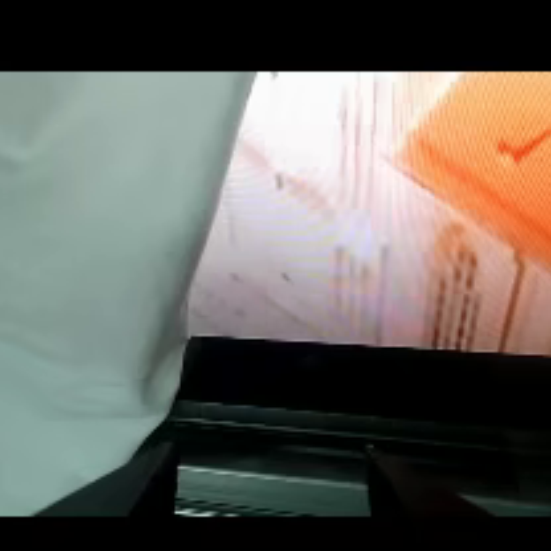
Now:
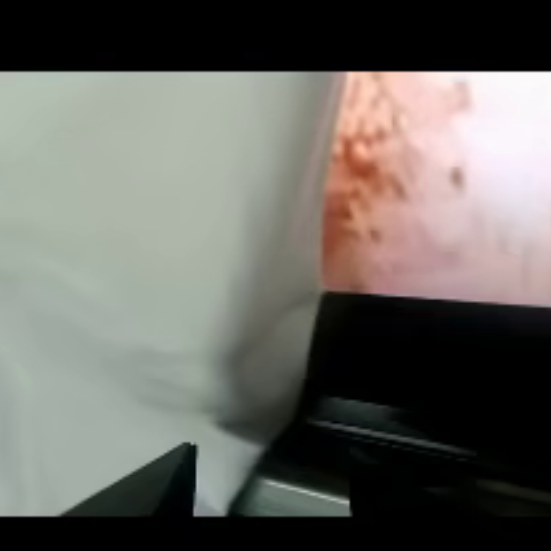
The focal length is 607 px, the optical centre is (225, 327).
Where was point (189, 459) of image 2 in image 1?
on the gripper
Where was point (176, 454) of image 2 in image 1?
on the gripper
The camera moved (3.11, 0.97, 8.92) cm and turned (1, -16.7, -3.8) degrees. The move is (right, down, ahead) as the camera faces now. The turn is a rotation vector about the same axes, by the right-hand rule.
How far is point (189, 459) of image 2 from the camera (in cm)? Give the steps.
Match in image 1: it moves with the camera, so can't triangulate
Depth ≈ 15.2 cm
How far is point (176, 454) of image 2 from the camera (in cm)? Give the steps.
Match in image 1: it moves with the camera, so can't triangulate
Depth ≈ 15.2 cm
